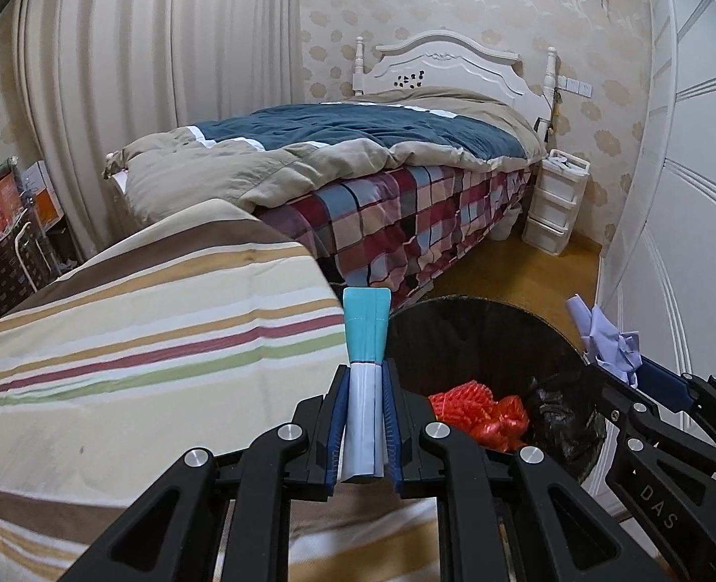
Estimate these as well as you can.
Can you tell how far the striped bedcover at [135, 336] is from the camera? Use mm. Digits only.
212
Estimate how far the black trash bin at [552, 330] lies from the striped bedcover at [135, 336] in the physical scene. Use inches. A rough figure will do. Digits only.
17
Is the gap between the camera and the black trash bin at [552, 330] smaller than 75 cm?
yes
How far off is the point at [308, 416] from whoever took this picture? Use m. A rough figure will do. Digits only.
0.08
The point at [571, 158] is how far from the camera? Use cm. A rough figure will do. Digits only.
139
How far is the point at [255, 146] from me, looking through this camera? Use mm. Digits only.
567
